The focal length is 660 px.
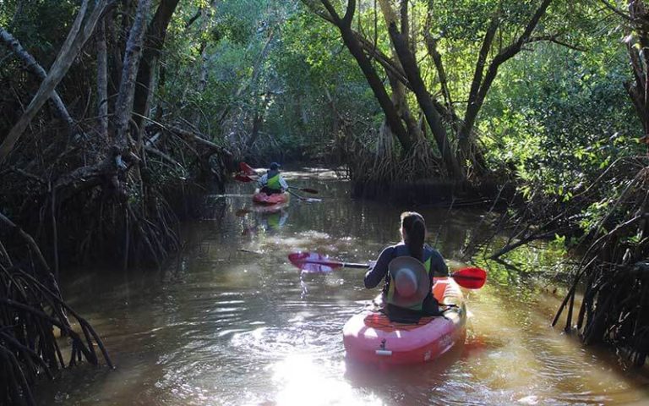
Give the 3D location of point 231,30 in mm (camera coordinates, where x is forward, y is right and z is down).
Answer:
(16422, -2324, -4301)

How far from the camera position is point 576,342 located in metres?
5.57

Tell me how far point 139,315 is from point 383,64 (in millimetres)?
9190

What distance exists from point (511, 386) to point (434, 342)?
644mm

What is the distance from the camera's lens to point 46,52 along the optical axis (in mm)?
9203

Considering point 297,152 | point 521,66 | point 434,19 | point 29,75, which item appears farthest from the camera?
point 297,152

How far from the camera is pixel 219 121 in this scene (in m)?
17.2

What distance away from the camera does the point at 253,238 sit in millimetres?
11094

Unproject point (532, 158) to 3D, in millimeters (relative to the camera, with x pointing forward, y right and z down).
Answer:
(8227, 2597, -553)

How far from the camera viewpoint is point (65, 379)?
15.5 feet

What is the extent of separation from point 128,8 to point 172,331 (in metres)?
5.86

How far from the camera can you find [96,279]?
7.87 metres

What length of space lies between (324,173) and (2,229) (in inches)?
791

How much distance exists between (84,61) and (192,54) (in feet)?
21.7

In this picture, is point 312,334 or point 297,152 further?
point 297,152

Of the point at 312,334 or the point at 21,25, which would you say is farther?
the point at 21,25

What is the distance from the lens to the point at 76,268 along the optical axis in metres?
8.20

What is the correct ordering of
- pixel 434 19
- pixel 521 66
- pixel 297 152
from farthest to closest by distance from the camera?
pixel 297 152, pixel 521 66, pixel 434 19

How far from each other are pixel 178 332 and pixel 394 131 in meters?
9.41

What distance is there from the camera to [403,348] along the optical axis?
487 cm

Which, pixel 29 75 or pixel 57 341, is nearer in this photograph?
pixel 57 341

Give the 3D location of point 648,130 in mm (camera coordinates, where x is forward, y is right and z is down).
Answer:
(5777, 2838, -633)

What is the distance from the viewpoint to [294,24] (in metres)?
19.4
